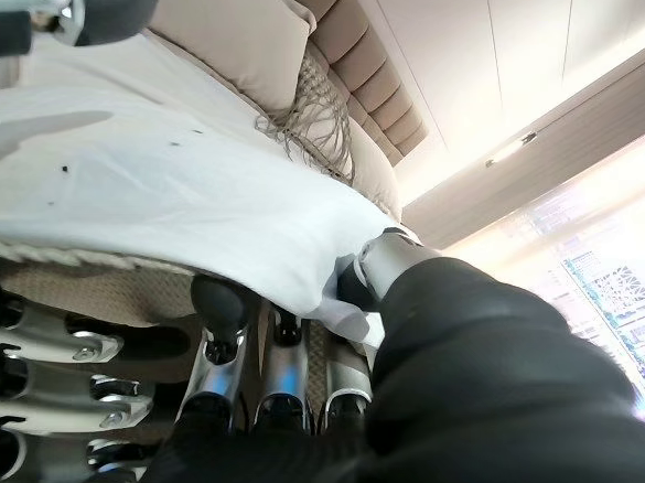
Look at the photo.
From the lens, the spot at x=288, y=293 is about 0.096 meters away.
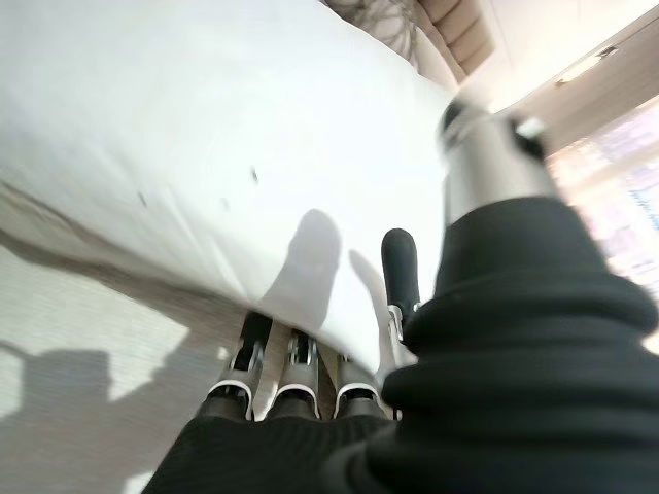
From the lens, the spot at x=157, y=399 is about 0.133 meters away.
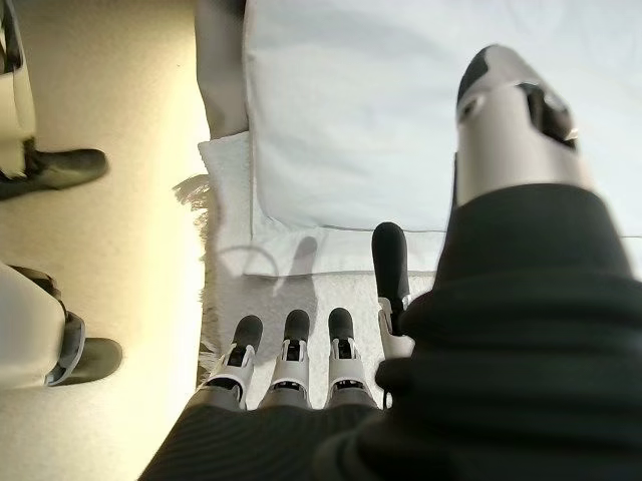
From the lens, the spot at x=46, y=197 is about 0.457 meters away.
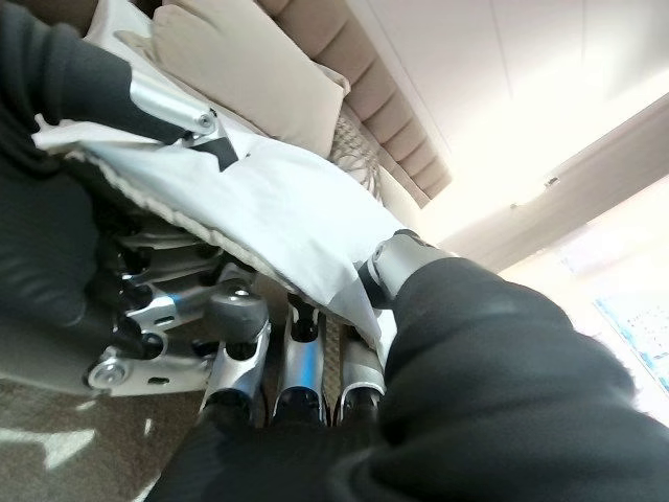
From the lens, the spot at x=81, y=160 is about 0.106 meters away.
